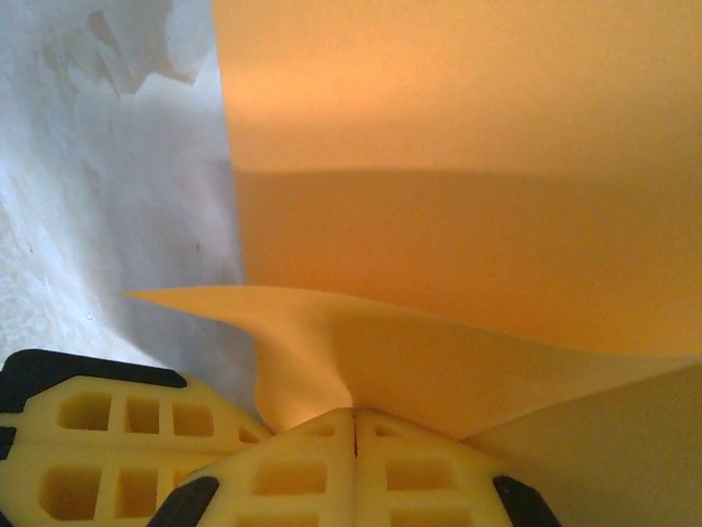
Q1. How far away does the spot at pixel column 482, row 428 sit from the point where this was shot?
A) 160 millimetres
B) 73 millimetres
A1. B

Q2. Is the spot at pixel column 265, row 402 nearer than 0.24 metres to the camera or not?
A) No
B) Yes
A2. B

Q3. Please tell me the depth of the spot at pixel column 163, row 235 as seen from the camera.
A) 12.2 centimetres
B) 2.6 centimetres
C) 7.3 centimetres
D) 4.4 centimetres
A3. A

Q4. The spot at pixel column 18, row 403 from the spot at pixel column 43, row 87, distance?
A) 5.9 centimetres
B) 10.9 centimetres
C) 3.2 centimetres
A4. B

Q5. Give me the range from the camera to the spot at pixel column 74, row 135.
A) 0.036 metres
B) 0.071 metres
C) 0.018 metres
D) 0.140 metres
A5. D

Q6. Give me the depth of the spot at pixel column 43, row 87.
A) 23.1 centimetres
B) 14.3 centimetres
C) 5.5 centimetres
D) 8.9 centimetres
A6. B

